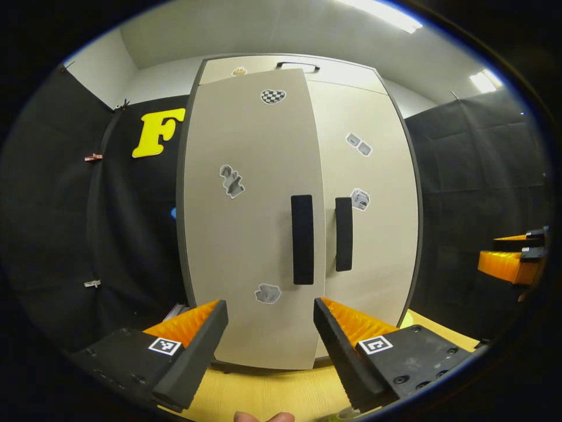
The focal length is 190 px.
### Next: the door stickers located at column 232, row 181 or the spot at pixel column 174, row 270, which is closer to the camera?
It's the door stickers located at column 232, row 181.

